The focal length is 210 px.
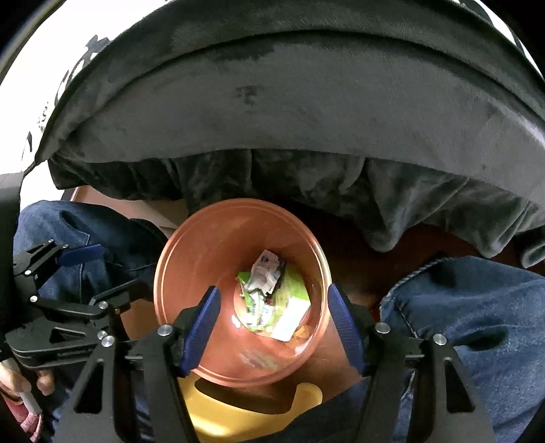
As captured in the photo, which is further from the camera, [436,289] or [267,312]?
[267,312]

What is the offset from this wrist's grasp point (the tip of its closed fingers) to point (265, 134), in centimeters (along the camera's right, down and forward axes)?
(-0.9, -12.2, 3.1)

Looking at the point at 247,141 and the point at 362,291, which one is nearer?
the point at 247,141

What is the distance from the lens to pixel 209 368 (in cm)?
22.3

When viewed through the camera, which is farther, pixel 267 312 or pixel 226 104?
pixel 267 312

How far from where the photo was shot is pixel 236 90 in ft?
0.387

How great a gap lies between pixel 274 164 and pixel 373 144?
105 mm

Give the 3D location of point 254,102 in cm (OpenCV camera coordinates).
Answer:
(-1.4, -9.6, 12.7)

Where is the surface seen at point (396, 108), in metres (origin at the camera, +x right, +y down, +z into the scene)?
(0.080, -0.084, 0.100)

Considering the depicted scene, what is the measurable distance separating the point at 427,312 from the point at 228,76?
33.5cm

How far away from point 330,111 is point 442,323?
10.41 inches

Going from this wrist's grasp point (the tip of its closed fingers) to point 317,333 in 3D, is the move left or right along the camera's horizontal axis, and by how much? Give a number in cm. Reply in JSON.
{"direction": "right", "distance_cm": 4.6}

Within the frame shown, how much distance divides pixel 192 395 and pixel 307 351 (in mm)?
223

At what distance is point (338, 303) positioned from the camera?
0.100 m

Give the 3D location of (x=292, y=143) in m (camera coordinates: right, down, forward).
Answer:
(0.015, -0.079, 0.165)

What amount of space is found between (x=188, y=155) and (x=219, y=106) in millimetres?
87

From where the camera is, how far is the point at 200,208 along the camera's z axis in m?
0.298

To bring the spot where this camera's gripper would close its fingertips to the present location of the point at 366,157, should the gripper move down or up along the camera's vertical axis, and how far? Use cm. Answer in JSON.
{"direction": "up", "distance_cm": 10.3}

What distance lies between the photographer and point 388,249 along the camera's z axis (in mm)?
233

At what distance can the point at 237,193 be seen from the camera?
28.6cm

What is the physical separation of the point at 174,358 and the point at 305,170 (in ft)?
0.625

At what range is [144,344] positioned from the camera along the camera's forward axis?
2.49 inches

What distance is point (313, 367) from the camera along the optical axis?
1.370 feet

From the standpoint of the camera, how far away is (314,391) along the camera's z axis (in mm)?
379

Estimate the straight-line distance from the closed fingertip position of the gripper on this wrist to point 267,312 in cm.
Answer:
25.2

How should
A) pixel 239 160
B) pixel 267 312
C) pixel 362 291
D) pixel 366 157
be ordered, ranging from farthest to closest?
pixel 362 291 → pixel 267 312 → pixel 239 160 → pixel 366 157

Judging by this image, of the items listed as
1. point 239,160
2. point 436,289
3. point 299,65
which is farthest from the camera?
point 436,289
